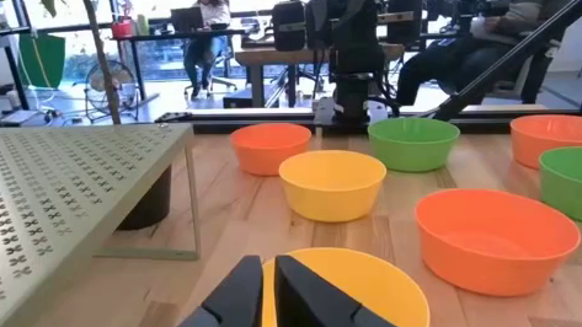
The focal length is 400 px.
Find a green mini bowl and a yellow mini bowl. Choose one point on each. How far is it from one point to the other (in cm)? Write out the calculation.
Green mini bowl: pixel (400, 143), depth ≈ 52.4 cm
Yellow mini bowl: pixel (332, 178), depth ≈ 50.7 cm
Gap across the image ≈ 10.6 cm
Depth gap = 52.4 - 50.7 = 1.7 cm
Distance = sqrt(gap across the image^2 + depth gap^2) = sqrt(10.6^2 + 1.7^2) = 10.7 cm
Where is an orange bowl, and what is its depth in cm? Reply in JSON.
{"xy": [498, 240], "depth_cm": 38.0}
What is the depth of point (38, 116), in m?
4.330
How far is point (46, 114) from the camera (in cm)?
438.2
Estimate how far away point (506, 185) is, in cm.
48.9
